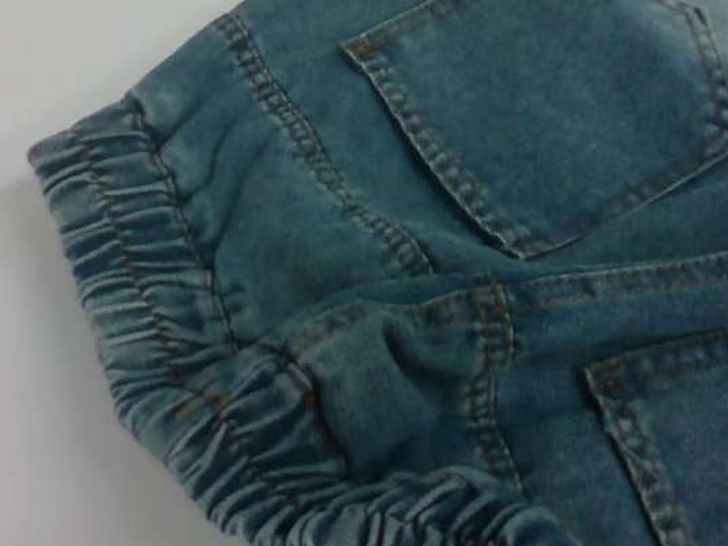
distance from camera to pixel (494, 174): 30.1 centimetres.
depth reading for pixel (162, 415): 25.0 centimetres.
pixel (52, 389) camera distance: 26.6 centimetres.
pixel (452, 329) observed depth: 25.7 centimetres.
